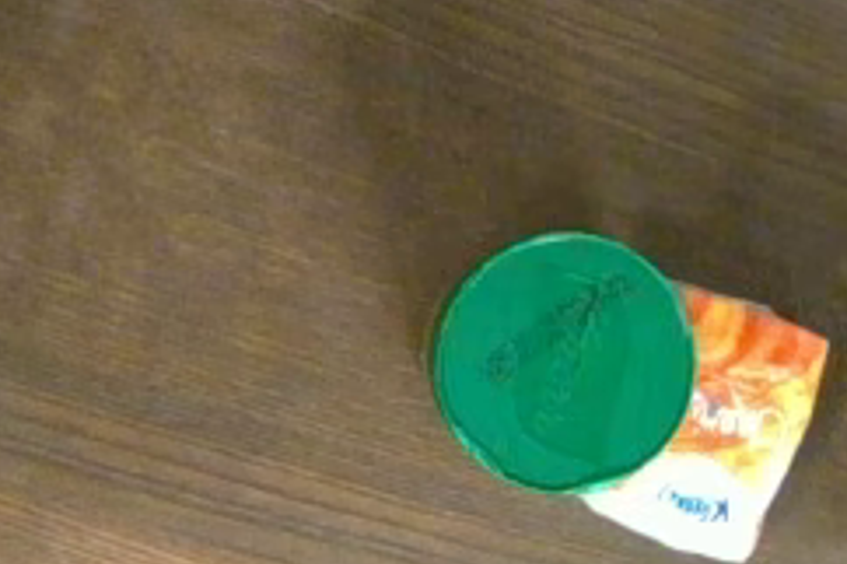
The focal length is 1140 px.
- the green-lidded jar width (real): 2.6 in
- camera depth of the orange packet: 13.4 in
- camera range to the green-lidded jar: 11.2 in
